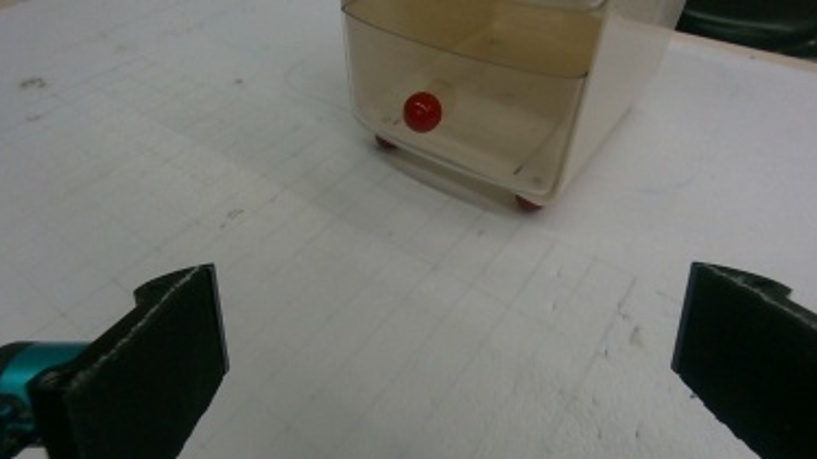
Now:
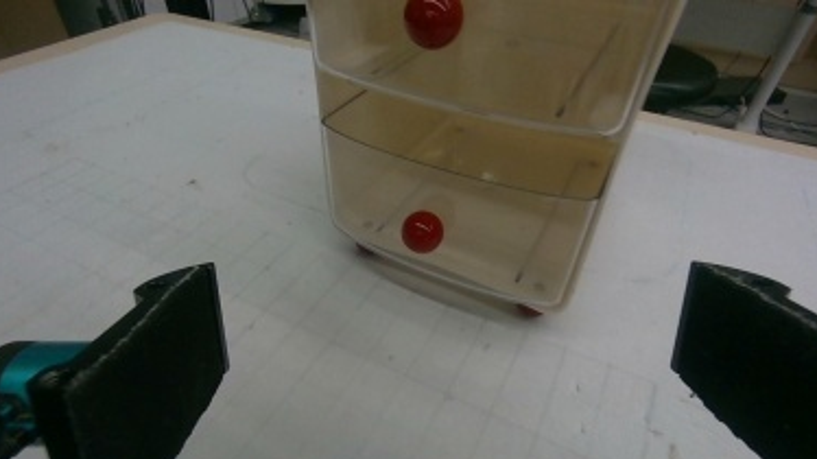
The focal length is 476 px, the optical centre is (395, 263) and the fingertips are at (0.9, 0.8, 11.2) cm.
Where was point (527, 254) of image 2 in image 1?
[531, 152]
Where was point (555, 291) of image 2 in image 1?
[548, 181]
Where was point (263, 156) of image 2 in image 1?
[305, 61]
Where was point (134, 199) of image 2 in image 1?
[187, 93]
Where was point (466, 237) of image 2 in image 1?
[474, 132]
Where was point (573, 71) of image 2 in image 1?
out of view
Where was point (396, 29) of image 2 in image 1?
out of view
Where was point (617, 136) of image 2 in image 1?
[599, 10]
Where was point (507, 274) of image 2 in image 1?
[508, 167]
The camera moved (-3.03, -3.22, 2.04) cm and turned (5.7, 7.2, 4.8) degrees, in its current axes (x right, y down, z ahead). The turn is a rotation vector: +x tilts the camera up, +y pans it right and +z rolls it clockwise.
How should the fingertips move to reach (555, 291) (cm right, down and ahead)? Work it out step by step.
Match in image 1: (548, 181)
Lens distortion: small
With the camera's turn undone = (548, 181) rotated by (-5.7, -7.2, -4.8) degrees = (478, 221)
Parallax in x = 478 - 555 = -77 px
Pixels from centre = 478 - 395 = 83 px
Depth = (focal length × move right - pixels from centre × move ahead) / parallax = (476 × (-3.03) - 83 × 2.04) / (-77) = (-1442.28 - 169.32) / (-77) = -1611.6 / (-77) = 20.9 cm
Right of the camera = (x - centre x) × depth / focal length = (555 - 395) × 20.9 / 476 = 7.0 cm
Down from the camera = (y - centre y) × depth / focal length = (291 - 263) × 20.9 / 476 = 1.2 cm
Offset = (right, down, depth) - fingertips = (7.0, 1.2, 20.9) - (0.9, 0.8, 11.2) = (6.1, 0.4, 9.7) cm
Would the fingertips close on that exact spot? no
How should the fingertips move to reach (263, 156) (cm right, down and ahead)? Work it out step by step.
Match in image 1: (305, 61)
Lens distortion: small
With the camera's turn undone = (305, 61) rotated by (-5.7, -7.2, -4.8) degrees = (231, 120)
Parallax in y = 120 - 156 = -36 px
Pixels from centre = 120 - 263 = -143 px
Depth = (focal length × move down - pixels from centre × move ahead) / parallax = (476 × (-3.22) - (-143) × 2.04) / (-36) = (-1532.72 - (-291.72)) / (-36) = -1241 / (-36) = 34.5 cm
Right of the camera = (x - centre x) × depth / focal length = (263 - 395) × 34.5 / 476 = -9.6 cm
Down from the camera = (y - centre y) × depth / focal length = (156 - 263) × 34.5 / 476 = -7.8 cm
Offset = (right, down, depth) - fingertips = (-9.6, -7.8, 34.5) - (0.9, 0.8, 11.2) = (-10.5, -8.6, 23.3) cm
Would the fingertips close on that exact spot? no
